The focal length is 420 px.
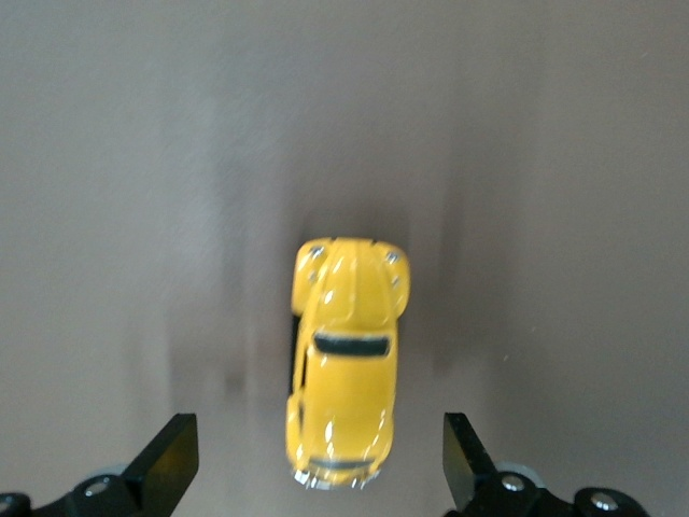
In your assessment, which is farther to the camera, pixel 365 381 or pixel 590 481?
pixel 590 481

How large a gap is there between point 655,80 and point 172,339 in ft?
0.800

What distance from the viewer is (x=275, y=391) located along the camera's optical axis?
0.618 feet

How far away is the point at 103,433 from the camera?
0.181 meters

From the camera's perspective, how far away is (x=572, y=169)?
0.189 m

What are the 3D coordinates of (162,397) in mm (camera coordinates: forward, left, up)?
(182, 82, -59)

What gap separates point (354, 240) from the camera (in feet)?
0.557

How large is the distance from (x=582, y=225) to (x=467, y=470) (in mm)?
131

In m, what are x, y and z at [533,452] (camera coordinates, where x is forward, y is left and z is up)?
(0.207, -0.093, -0.095)

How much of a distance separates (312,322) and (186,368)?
0.065 metres

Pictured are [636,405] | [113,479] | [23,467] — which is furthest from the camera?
[636,405]

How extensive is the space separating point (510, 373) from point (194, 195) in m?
0.165

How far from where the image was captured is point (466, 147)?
0.597 feet

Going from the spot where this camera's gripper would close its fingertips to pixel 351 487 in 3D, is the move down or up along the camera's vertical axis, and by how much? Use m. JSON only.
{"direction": "down", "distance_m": 0.045}

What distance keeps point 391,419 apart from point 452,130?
0.408 ft

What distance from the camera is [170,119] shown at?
0.167 m

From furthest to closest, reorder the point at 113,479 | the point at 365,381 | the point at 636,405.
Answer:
1. the point at 636,405
2. the point at 365,381
3. the point at 113,479

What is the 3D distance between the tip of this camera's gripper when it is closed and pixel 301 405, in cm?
1.0

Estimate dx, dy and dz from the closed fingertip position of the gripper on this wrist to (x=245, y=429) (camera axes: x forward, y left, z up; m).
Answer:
(0.025, 0.036, -0.013)

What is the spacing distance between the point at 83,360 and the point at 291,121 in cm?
13.4

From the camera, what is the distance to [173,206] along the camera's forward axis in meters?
0.172

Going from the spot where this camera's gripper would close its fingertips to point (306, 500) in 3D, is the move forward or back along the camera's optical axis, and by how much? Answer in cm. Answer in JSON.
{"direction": "forward", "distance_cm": 3.3}

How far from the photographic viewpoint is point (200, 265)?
17.7 centimetres

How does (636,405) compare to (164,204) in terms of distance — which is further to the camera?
(636,405)

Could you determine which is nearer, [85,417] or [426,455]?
[85,417]

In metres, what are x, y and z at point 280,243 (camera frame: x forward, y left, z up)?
(0.180, 0.029, 0.008)

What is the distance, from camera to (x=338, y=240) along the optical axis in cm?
17.1
